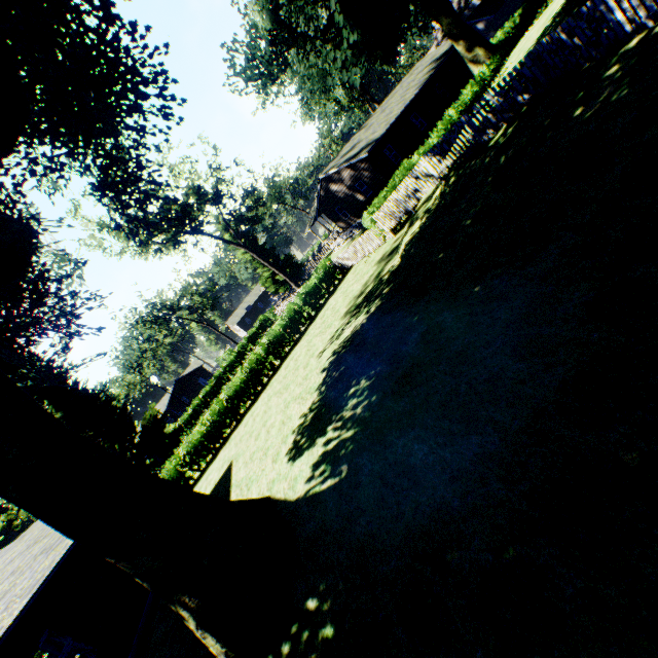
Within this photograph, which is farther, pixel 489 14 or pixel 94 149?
pixel 489 14

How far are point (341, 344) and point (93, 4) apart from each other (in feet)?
44.9

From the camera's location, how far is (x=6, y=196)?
12680 mm

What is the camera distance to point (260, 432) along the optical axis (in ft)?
50.0

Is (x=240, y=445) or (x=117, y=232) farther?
(x=117, y=232)

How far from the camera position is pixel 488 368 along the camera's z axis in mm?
5781

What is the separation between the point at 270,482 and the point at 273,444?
7.34 ft

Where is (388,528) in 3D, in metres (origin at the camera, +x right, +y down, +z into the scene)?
(0.94, 3.19, 5.25)

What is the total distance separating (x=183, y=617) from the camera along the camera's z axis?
6137 millimetres

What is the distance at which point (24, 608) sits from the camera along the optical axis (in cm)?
810

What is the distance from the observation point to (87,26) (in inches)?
417

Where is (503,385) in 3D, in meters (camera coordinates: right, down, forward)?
(2.79, 0.90, 5.27)

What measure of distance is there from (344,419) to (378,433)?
6.26 feet

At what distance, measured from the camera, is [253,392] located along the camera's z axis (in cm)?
2177

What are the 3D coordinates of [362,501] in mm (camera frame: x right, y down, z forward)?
(630, 3249, 6207)

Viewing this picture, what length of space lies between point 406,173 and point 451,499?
19.2 metres

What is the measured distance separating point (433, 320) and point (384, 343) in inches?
80.9

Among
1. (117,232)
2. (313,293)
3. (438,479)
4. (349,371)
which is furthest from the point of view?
(117,232)

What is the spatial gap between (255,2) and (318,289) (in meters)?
17.8

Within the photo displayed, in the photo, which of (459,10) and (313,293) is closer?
(313,293)

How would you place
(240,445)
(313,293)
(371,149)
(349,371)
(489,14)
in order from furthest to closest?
(489,14) > (371,149) > (313,293) > (240,445) > (349,371)

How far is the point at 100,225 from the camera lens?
3016cm

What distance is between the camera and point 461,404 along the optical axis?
227 inches
